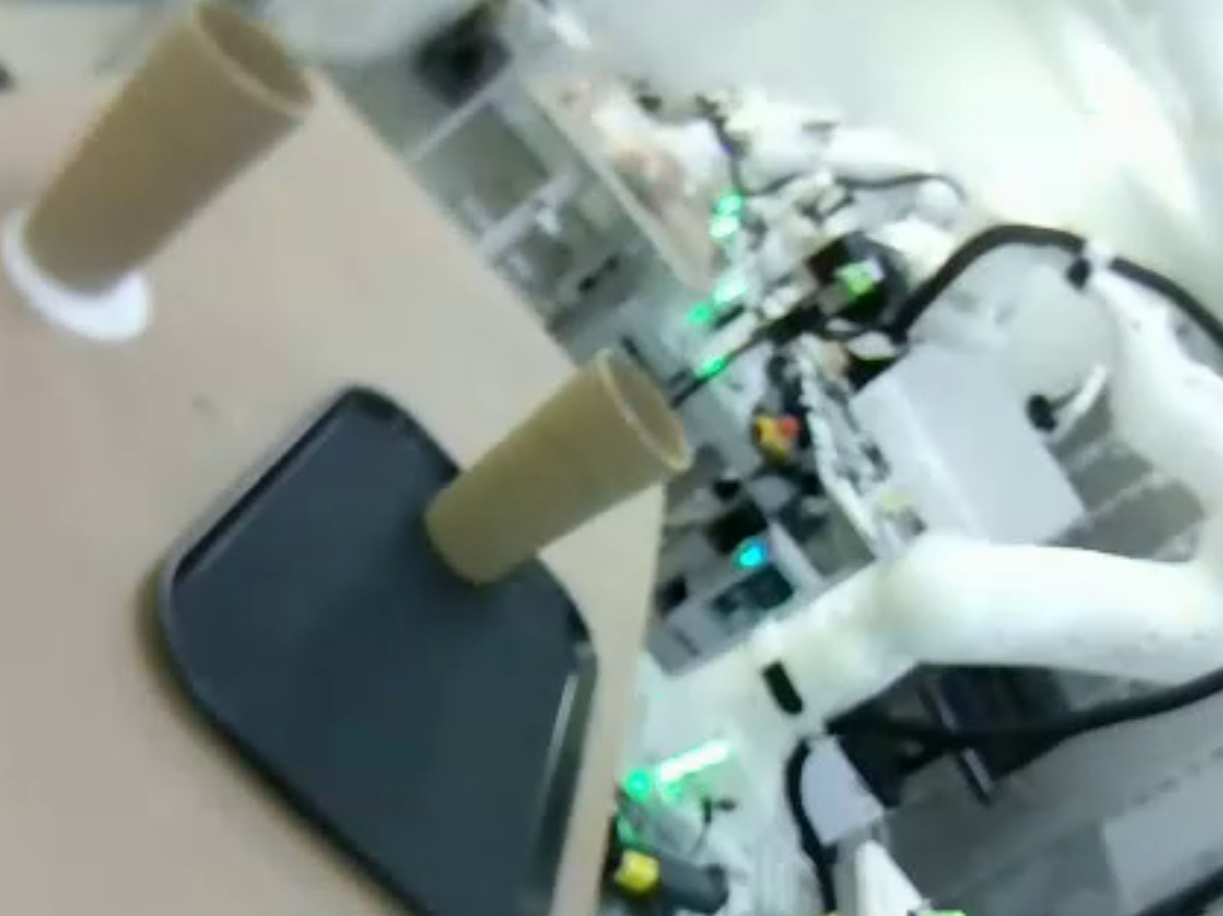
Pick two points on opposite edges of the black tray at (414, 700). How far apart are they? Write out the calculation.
Physical span ~ 26.1 cm
Edges: (238, 496), (564, 832)
Span in pixels = sqrt((564 - 238)**2 + (832 - 496)**2) = 468 px
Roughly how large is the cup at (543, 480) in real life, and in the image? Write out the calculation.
Physical span ~ 17.3 cm
Edges: (439, 554), (662, 398)
Span in pixels = sqrt((662 - 439)**2 + (554 - 398)**2) = 272 px
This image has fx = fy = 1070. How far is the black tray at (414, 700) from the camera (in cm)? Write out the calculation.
Depth = focal length * physical span / span in pixels = 1070 * 26.1 / 468 = 59.7 cm
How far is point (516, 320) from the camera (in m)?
1.040
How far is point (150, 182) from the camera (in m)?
0.471
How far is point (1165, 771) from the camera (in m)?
3.329
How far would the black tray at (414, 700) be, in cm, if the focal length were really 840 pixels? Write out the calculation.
Depth = focal length * physical span / span in pixels = 840 * 26.1 / 468 = 46.8 cm
